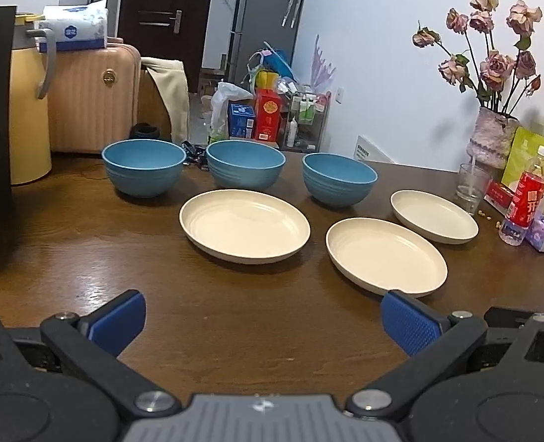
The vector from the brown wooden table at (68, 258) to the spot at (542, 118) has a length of 111.6 centimeters.
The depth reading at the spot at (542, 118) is 78.4 centimeters.
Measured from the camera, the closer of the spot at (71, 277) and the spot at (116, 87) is the spot at (71, 277).
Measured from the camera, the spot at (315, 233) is 62.0 centimeters away.
